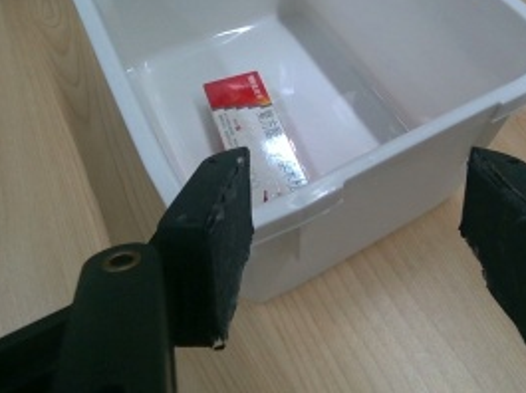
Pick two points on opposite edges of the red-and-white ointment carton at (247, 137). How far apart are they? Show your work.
Actual size: about 3.7 cm
Opposite edges: (227, 147), (280, 123)
Size in the image = sqrt((280 - 227)^2 + (147 - 123)^2) = 58 px
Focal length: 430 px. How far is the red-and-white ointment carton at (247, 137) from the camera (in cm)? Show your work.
Distance = focal length * actual size / size in the image = 430 * 3.7 / 58 = 27.4 cm
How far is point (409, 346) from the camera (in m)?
0.236
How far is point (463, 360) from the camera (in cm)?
23.2
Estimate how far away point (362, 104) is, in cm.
32.8
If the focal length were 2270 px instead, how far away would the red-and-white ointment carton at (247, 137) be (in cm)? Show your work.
Distance = focal length * actual size / size in the image = 2270 * 3.7 / 58 = 144.8 cm
